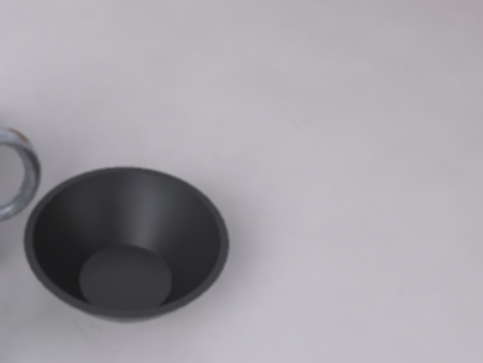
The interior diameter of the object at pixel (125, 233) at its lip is 3.9 in.
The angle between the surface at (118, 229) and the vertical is 35 deg.
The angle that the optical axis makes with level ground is 42 deg.
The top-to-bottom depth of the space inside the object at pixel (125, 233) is 1.5 in.
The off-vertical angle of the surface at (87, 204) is 32 deg.
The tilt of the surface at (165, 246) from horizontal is 55 deg.
